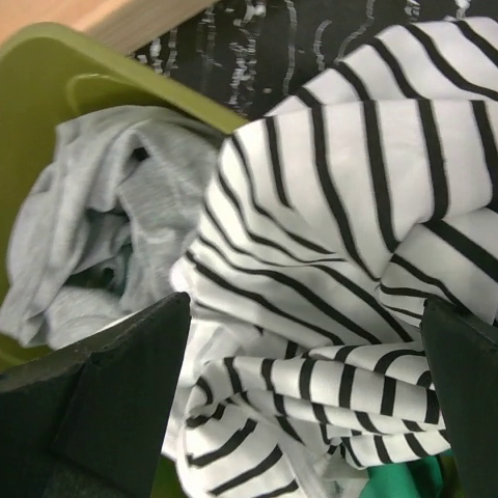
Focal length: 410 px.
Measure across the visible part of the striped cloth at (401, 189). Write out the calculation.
True size: about 18.9 cm
Edges: (397, 27), (410, 460)
Size in the image = sqrt((410 - 397)^2 + (460 - 27)^2) = 433 px
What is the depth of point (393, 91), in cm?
14.9
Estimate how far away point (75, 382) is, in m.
0.079
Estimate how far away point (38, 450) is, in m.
0.068
